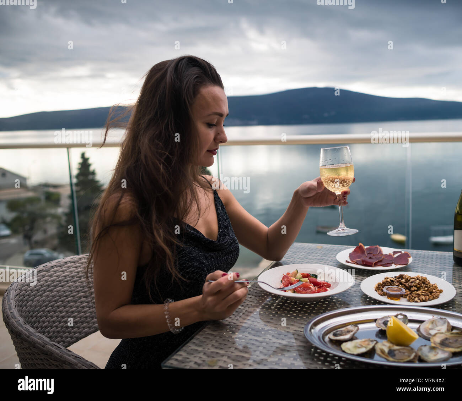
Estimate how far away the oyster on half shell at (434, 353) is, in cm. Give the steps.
Edge pixels: (417, 349), (450, 358)
Physical size: about 6.6 cm
Apparent size = sqrt((450 - 417)^2 + (358 - 349)^2) = 34 px
Focal length: about 360 px
Distance = focal length * physical size / apparent size = 360 * 6.6 / 34 = 69.9 cm
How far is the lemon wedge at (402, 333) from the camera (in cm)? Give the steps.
Edge pixels: (388, 320), (416, 339)
Physical size: about 7.0 cm
Apparent size = sqrt((416 - 388)^2 + (339 - 320)^2) = 34 px
Distance = focal length * physical size / apparent size = 360 * 7.0 / 34 = 74.1 cm
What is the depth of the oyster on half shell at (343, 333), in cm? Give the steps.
Edge pixels: (329, 338), (359, 327)
Physical size: about 7.0 cm
Apparent size = sqrt((359 - 329)^2 + (338 - 327)^2) = 32 px
Distance = focal length * physical size / apparent size = 360 * 7.0 / 32 = 78.8 cm
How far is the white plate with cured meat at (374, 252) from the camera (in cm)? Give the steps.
Edge pixels: (339, 253), (410, 262)
Physical size: about 26.8 cm
Apparent size = sqrt((410 - 339)^2 + (262 - 253)^2) = 72 px
Distance = focal length * physical size / apparent size = 360 * 26.8 / 72 = 134.0 cm
